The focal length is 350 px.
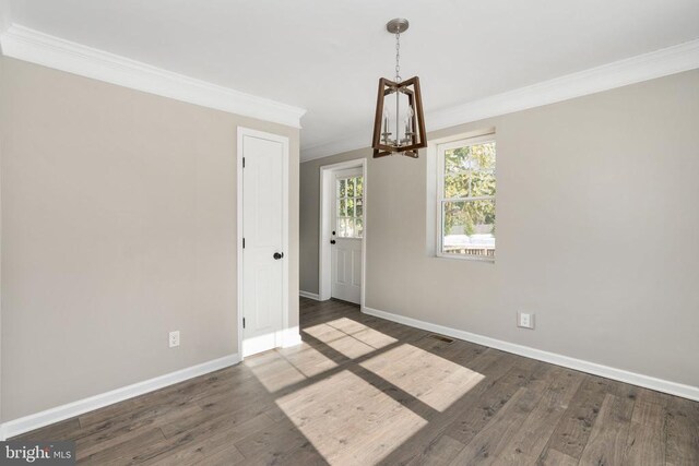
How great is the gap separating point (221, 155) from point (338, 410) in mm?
2235

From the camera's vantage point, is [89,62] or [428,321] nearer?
[89,62]

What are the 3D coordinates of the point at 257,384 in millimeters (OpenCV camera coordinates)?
(-721, 1186, 2697)

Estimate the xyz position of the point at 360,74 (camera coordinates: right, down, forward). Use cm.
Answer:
(9, -125, 272)

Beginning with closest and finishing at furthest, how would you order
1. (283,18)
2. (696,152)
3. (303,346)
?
(283,18) < (696,152) < (303,346)

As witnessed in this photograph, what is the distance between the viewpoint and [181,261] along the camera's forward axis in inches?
109

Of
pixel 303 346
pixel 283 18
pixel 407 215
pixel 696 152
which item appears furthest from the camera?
pixel 407 215

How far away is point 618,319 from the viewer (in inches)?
106

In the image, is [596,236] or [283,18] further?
[596,236]

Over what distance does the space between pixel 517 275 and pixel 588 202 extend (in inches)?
33.6

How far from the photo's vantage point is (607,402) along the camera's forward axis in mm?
2393

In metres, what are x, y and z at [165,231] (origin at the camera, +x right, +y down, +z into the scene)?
(-1.42, -0.01, 2.67)

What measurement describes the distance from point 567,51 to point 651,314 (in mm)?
2011

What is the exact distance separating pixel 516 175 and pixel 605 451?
219cm

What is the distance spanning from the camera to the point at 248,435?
81.2 inches

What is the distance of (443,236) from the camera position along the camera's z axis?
13.1 feet

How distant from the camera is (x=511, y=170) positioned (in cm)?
324

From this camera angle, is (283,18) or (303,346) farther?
(303,346)

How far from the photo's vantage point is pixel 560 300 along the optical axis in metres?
2.97

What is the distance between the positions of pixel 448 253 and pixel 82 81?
3.56 meters

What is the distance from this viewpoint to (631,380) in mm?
2639

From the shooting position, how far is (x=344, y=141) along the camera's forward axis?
4797 millimetres

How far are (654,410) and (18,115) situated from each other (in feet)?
14.6
